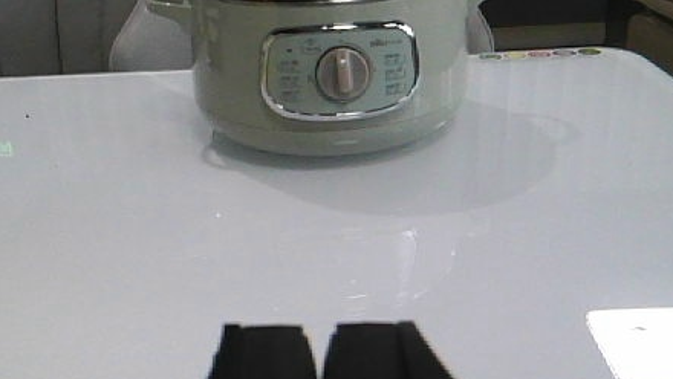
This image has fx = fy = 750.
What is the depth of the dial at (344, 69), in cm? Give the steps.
Actual size ≈ 4.0 cm
Endpoints: (344, 46), (344, 101)
Size in pixels = 101 − 46 = 55 px
Distance from the camera = focal length × actual size ÷ size in pixels = 750 × 4.0 ÷ 55 = 54.5 cm
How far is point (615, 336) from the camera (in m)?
0.41
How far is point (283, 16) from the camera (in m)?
0.55
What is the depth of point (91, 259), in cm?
50.4
